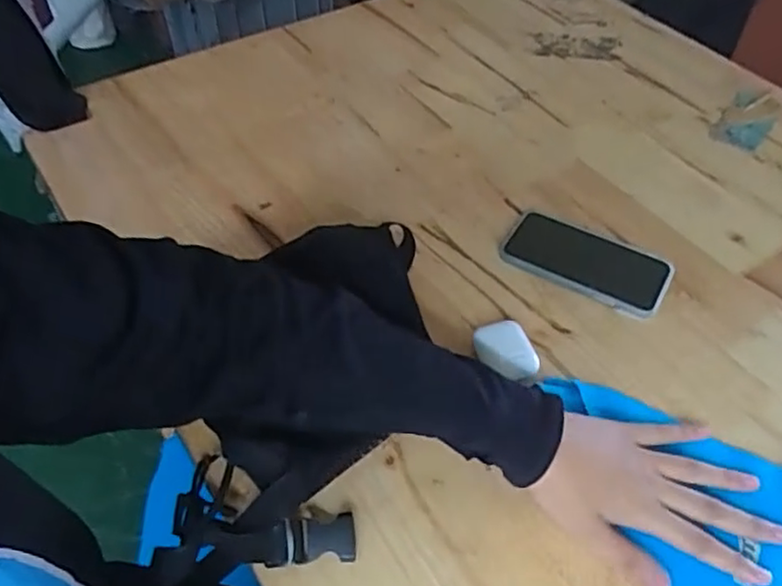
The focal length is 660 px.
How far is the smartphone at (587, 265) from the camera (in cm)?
59.9
